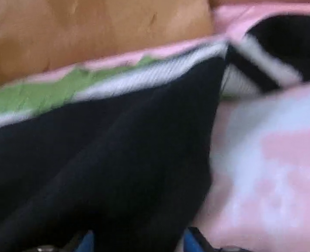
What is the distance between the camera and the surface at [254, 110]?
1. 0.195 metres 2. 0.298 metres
2
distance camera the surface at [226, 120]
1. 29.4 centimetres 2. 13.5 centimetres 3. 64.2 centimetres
1
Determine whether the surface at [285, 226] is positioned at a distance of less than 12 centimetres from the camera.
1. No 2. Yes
1
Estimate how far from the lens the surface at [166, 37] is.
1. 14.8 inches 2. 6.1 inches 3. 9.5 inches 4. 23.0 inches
4
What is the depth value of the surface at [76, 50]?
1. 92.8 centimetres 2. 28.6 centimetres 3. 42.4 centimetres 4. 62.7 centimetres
4
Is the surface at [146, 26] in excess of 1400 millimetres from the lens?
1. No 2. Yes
1
